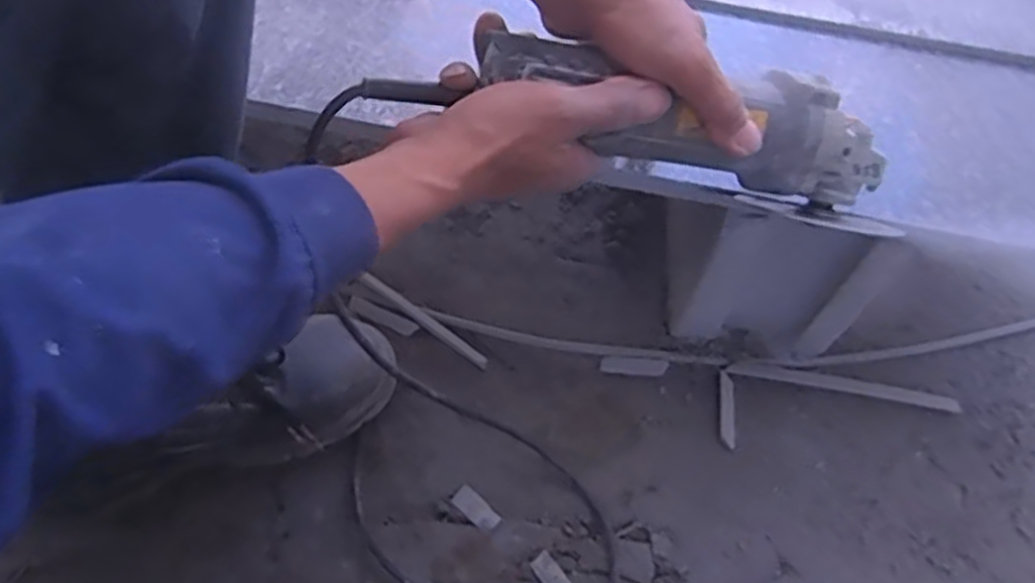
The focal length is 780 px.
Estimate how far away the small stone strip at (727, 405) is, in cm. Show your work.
Opposite edges: (725, 371), (727, 448)
Actual span ≈ 6.6 cm
Span in the image = √((727 - 725)² + (448 - 371)²) = 77 px
Depth = focal length × actual span / span in the image = 780 × 6.6 / 77 = 66.9 cm
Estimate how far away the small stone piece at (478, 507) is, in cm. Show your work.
Opposite edges: (457, 491), (495, 527)
Actual span ≈ 4.1 cm
Span in the image = √((495 - 457)² + (527 - 491)²) = 52 px
Depth = focal length × actual span / span in the image = 780 × 4.1 / 52 = 61.5 cm
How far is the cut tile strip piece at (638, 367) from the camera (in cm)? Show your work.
Opposite edges: (599, 363), (668, 368)
Actual span ≈ 6.1 cm
Span in the image = √((668 - 599)² + (368 - 363)²) = 69 px
Depth = focal length × actual span / span in the image = 780 × 6.1 / 69 = 69.0 cm
